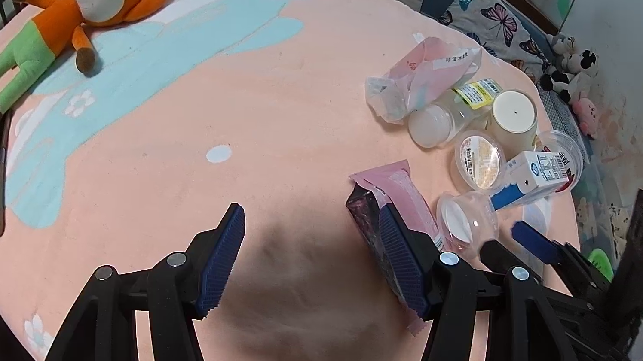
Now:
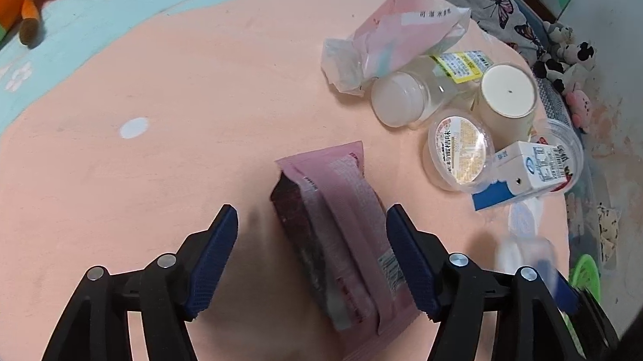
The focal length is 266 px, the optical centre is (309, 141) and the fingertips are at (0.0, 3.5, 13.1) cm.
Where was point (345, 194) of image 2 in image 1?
[404, 198]
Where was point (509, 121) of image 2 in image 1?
[515, 136]
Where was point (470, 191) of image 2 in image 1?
[489, 194]
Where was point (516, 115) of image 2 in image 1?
[521, 130]
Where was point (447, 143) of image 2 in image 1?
[469, 157]
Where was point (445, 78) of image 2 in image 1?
[464, 105]
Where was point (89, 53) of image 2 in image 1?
[157, 86]
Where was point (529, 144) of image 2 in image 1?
[534, 152]
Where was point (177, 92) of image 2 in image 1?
[253, 124]
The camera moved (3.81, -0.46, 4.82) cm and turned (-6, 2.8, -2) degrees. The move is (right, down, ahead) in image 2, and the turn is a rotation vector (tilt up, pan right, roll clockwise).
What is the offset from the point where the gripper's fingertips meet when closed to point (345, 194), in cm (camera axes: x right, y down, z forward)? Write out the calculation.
Same point in image 1: (404, 198)
Lens distortion: too large to triangulate
Depth ≈ 13.5 cm
Right of the camera = (x − centre x) × depth / focal length = (345 − 309) × 13.5 / 266 = 1.8 cm
Down from the camera = (y − centre y) × depth / focal length = (194 − 141) × 13.5 / 266 = 2.7 cm
From the fingertips = (right, down, depth) − fingertips = (1.8, 2.7, 13.5) − (0.0, 3.5, 13.1) = (1.8, -0.8, 0.4) cm
Between the fingers? maybe
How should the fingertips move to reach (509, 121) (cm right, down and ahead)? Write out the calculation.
Same point in image 1: (515, 136)
Lens distortion: too large to triangulate
Depth ≈ 15.7 cm
Right of the camera ≈ 15.0 cm
Down from the camera ≈ -1.5 cm
From the fingertips = (right, down, depth) − fingertips = (15.0, -1.5, 15.7) − (0.0, 3.5, 13.1) = (15.0, -5.0, 2.6) cm
Between the fingers? no
